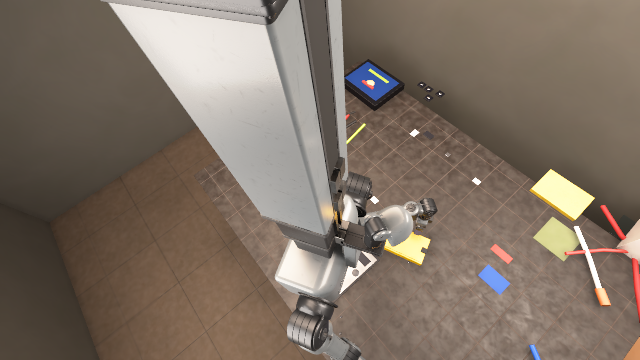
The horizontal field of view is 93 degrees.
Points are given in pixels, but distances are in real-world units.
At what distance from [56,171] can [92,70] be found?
0.950 metres

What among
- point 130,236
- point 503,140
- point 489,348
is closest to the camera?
point 489,348

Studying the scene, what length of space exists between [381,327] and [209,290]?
1.473 meters

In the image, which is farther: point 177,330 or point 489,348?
point 177,330

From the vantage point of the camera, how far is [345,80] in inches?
82.71

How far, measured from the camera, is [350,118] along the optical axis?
2.008 m

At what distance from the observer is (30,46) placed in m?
1.892

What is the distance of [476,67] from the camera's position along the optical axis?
6.048 ft

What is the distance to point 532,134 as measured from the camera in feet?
5.987

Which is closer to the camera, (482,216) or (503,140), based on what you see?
(482,216)

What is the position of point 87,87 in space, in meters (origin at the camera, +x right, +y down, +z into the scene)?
(-1.728, -0.688, 2.247)

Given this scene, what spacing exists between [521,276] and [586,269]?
11.90 inches

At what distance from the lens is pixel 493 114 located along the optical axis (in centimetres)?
195.9

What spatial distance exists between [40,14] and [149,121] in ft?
3.428

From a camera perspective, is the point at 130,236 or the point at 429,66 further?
the point at 130,236

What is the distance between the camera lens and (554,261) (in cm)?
146.7

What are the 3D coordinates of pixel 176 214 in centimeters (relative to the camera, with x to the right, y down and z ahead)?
(-126.8, 30.5, 267.1)

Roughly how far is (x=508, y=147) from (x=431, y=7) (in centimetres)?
103.4

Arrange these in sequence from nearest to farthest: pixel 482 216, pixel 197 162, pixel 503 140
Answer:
1. pixel 482 216
2. pixel 503 140
3. pixel 197 162

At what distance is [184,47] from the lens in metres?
0.256

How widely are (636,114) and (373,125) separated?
1231mm

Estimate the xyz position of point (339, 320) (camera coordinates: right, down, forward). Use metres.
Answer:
(0.093, 0.669, 1.439)

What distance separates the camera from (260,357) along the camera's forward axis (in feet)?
6.820
